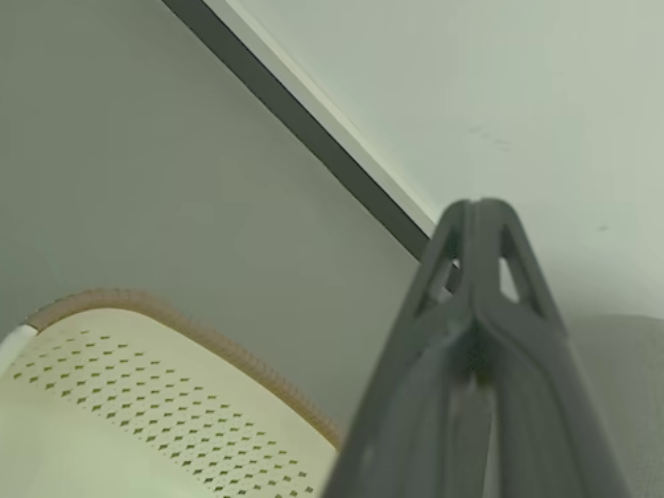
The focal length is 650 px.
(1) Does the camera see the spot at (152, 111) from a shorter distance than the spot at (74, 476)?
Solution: no
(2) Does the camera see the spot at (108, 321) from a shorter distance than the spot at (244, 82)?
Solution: yes
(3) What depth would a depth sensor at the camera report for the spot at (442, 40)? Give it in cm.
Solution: around 65.8 centimetres
